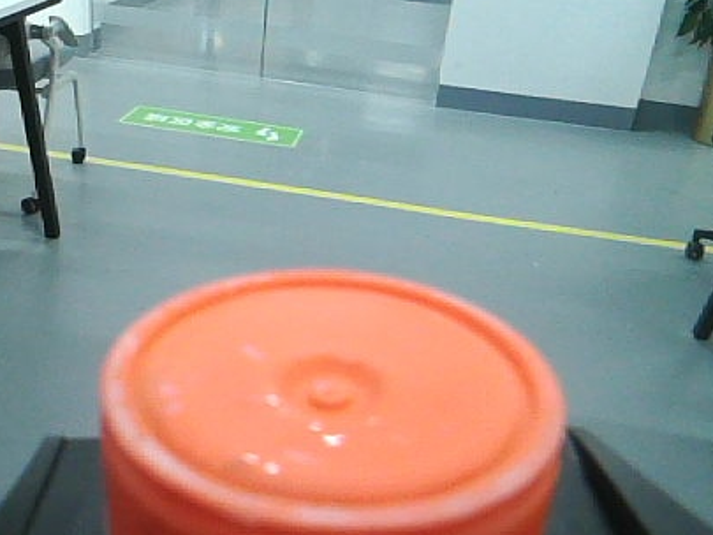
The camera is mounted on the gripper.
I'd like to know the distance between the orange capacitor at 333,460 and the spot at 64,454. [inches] 2 in.
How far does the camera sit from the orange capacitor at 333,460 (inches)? 3 in.
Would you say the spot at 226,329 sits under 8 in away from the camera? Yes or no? Yes.
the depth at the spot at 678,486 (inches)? 73 in.
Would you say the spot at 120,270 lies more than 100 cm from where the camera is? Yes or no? Yes.
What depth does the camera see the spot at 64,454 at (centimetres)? 10 cm.
